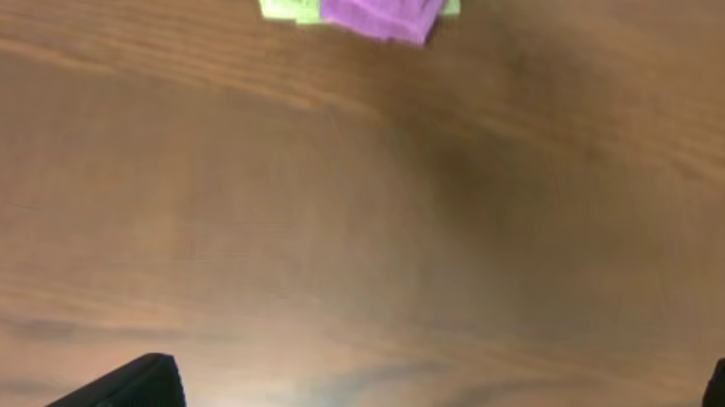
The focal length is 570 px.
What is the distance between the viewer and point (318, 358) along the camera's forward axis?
0.42m

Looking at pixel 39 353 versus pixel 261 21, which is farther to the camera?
pixel 261 21

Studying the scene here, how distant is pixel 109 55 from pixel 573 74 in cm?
38.4

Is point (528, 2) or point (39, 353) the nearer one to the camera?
point (39, 353)

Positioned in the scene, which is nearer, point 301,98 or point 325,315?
point 325,315

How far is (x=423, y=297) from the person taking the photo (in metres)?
0.43

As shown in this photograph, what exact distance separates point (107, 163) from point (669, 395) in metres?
0.47

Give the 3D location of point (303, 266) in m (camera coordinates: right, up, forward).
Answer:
(-0.043, -0.047, 0.439)

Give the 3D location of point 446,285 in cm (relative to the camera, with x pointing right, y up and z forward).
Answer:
(6.5, -6.3, 43.6)

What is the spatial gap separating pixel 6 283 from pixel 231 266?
155mm

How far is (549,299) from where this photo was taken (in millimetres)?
433

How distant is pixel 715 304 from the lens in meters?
0.43

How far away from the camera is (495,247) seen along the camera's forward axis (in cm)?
44.2

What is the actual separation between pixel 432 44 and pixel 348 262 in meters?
0.20

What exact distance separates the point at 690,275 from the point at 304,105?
34.5 centimetres

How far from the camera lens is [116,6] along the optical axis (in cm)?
48.5

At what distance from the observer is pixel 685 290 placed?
433 mm

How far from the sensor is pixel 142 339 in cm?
42.9

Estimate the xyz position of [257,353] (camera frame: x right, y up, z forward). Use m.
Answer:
(-0.074, -0.108, 0.427)

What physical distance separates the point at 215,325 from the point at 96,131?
176 millimetres

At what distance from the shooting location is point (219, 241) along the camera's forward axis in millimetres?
444
